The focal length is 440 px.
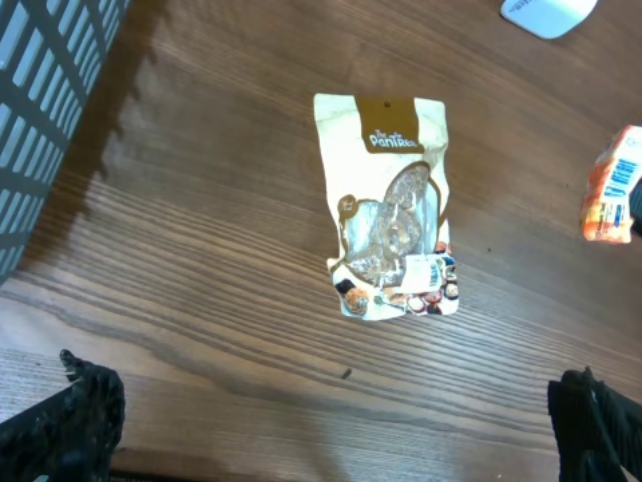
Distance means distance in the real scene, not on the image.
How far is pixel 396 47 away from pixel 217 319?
332 millimetres

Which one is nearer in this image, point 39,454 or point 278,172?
point 39,454

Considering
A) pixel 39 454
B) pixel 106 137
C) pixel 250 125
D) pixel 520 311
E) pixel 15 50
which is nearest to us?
pixel 39 454

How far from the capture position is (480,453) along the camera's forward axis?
493mm

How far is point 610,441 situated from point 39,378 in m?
0.41

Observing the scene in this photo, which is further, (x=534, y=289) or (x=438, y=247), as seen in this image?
(x=534, y=289)

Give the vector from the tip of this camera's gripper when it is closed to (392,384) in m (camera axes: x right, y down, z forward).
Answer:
(0.073, 0.119, 0.364)

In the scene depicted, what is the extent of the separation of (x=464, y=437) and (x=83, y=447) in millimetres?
490

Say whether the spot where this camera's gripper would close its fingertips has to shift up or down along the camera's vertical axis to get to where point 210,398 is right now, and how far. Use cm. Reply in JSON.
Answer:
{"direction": "down", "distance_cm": 11.2}

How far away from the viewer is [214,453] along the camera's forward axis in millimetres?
408

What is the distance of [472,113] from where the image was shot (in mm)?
484

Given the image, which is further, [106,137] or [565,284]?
[565,284]

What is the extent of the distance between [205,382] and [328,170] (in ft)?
0.75

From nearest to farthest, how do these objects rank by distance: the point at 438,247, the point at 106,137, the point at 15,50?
the point at 15,50, the point at 106,137, the point at 438,247

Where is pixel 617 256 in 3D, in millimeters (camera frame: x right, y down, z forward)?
(392, 20, 552)

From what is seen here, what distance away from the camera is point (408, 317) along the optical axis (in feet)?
1.52

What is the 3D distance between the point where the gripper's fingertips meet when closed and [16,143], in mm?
253

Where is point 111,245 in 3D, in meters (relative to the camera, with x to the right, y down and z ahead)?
(-0.180, 0.004, 0.380)

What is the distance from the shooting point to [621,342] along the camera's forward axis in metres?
0.56

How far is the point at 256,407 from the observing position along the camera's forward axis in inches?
16.46

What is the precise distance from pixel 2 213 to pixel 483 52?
482mm

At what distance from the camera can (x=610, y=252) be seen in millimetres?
548

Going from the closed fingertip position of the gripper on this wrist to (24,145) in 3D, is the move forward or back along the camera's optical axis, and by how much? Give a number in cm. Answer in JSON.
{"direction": "forward", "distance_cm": 17.2}

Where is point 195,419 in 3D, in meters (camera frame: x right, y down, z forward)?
(-0.115, 0.164, 0.402)

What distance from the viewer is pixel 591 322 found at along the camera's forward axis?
540 mm

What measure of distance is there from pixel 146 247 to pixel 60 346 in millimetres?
106

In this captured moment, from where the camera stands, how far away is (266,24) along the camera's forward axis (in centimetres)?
41.6
